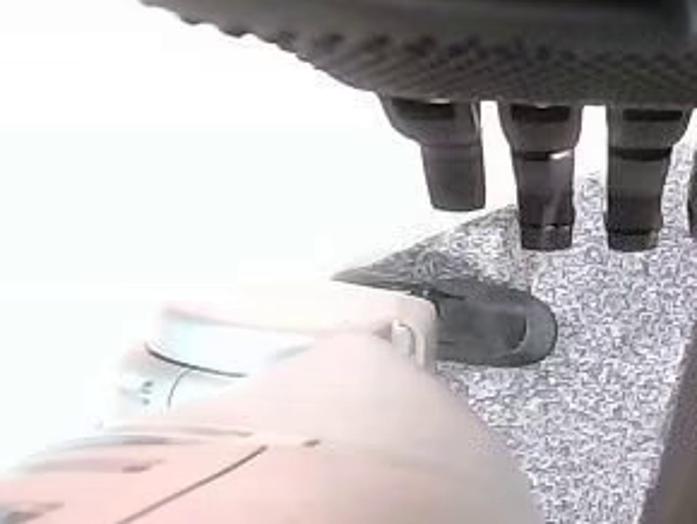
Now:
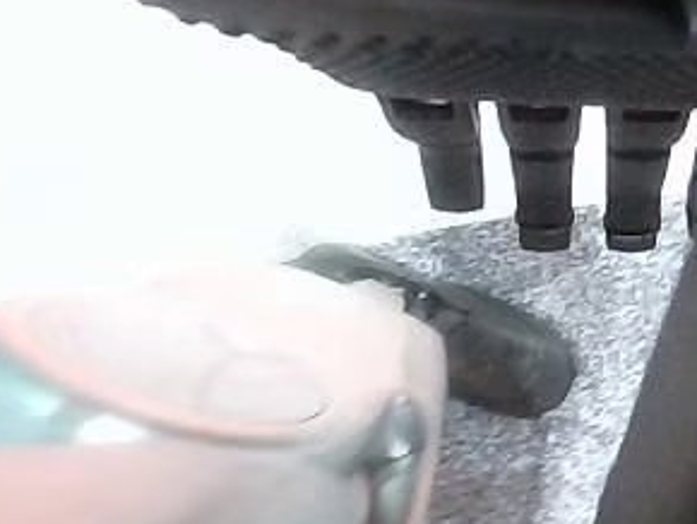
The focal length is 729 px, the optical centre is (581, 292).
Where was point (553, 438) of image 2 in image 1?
[554, 380]
